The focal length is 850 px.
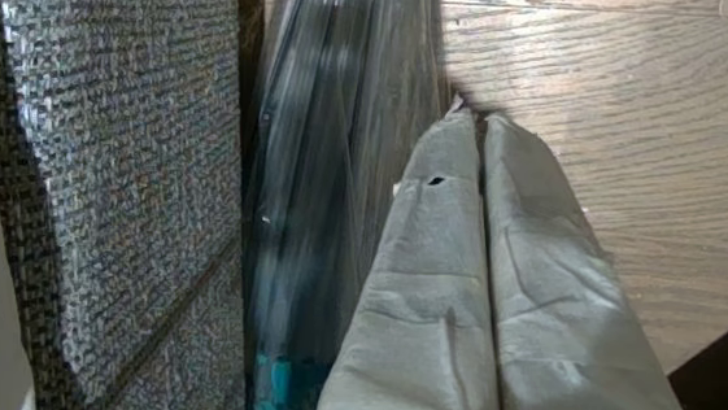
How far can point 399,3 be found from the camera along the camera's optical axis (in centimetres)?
46.8

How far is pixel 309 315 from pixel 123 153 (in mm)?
234

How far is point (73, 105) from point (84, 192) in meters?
0.024

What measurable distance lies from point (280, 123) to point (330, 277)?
90 millimetres

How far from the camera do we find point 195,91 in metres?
0.318

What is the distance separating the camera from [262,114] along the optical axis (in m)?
0.478

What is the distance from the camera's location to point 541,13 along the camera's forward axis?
486 millimetres

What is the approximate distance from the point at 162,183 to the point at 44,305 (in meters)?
0.081

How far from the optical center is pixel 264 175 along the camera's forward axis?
0.472 metres

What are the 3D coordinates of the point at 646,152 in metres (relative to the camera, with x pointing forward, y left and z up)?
(0.503, -0.170, 0.032)

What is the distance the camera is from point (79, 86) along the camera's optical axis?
0.717 feet

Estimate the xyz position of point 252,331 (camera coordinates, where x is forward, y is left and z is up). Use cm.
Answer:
(46.9, 6.3, -7.0)

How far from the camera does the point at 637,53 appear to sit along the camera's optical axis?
19.23 inches

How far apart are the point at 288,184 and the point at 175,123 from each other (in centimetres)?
17.7

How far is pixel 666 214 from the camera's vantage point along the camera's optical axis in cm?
51.3

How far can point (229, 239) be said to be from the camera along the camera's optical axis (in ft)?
1.255

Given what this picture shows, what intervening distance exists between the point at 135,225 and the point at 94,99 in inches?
1.93

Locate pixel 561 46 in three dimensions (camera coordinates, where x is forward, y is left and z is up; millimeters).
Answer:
(490, -115, 94)
